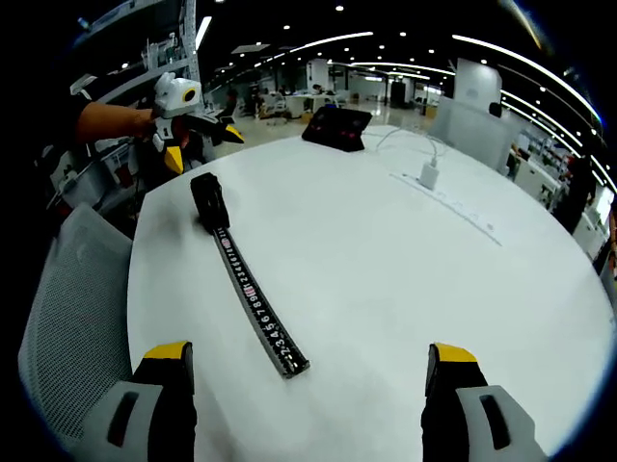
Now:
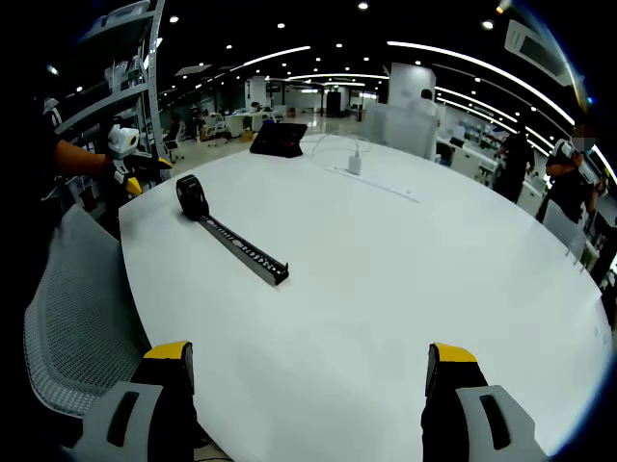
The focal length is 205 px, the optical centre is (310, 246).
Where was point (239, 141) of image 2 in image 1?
[299, 122]
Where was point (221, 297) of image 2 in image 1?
[216, 364]
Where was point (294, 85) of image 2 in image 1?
[358, 71]
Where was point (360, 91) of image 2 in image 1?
[424, 85]
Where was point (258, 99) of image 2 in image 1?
[321, 82]
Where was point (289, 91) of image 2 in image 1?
[353, 77]
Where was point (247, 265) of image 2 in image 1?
[257, 324]
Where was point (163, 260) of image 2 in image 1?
[165, 282]
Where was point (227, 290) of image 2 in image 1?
[225, 355]
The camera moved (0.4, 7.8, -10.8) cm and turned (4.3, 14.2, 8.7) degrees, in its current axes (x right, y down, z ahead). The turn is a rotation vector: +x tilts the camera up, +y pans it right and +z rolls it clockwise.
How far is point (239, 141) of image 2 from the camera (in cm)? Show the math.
Same point in image 1: (299, 122)
Lens distortion: too large to triangulate
Depth by eye ≈ 360.7 cm
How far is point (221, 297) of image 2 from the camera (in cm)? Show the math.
Same point in image 1: (216, 364)
Lens distortion: too large to triangulate
Depth by eye ≈ 23.6 cm
